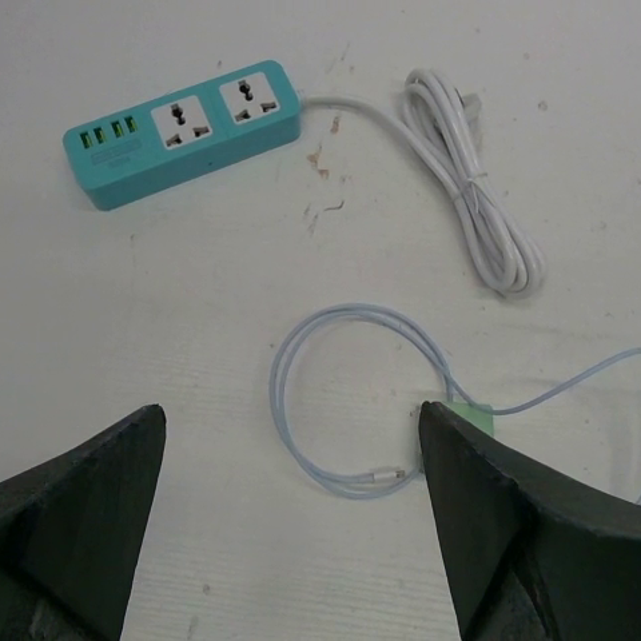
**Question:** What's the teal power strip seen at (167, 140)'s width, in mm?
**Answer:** The teal power strip seen at (167, 140): about 57 mm.

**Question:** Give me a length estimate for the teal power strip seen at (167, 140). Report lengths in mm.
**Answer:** 157 mm, roughly.

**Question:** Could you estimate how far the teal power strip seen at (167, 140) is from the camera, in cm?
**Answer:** The depth is 34.6 cm.

